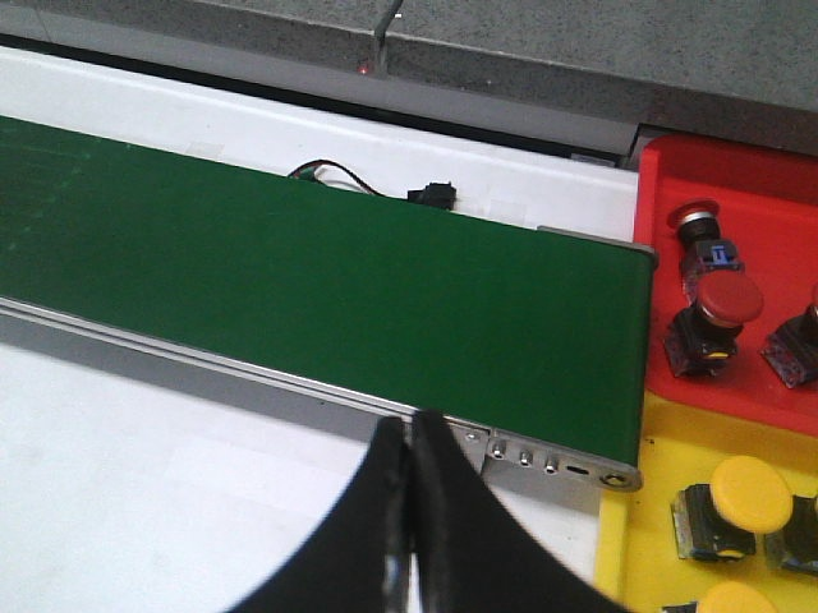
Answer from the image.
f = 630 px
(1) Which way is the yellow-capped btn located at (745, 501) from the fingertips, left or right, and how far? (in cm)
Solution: right 16.1 cm
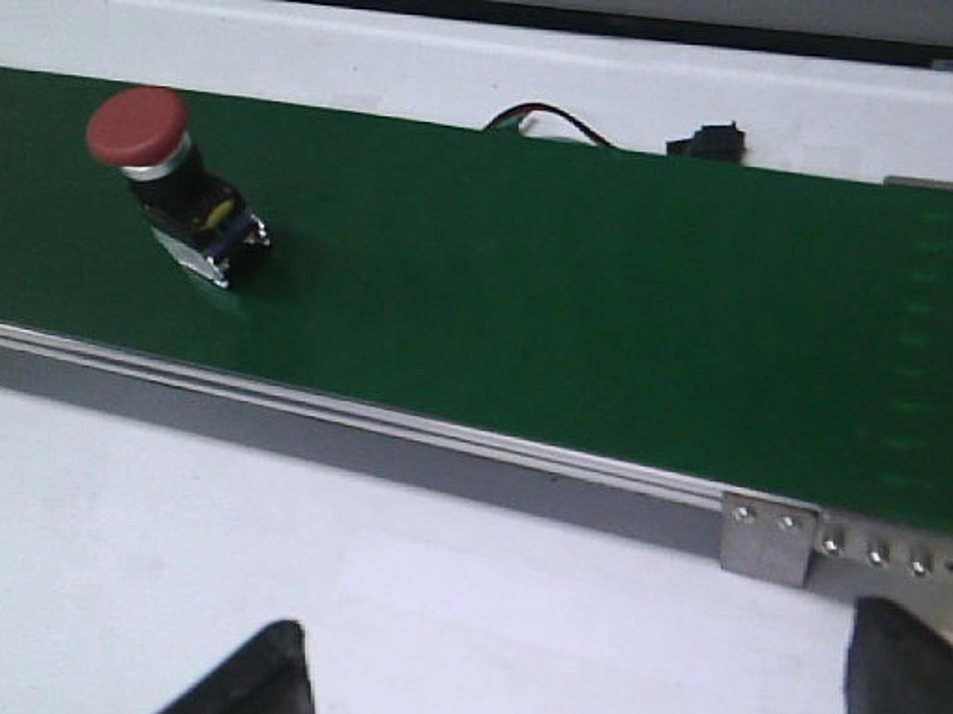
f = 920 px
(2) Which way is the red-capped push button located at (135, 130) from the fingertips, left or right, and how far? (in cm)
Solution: left 16.5 cm
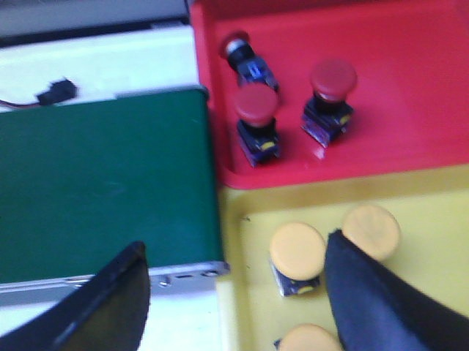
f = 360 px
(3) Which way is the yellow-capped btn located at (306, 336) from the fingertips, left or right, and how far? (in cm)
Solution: right 4.1 cm
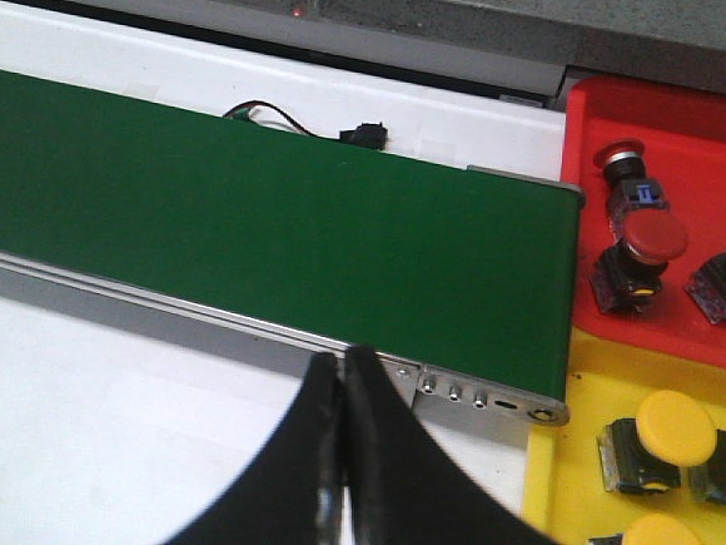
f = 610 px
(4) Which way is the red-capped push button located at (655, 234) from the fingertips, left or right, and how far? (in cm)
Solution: right 18.9 cm
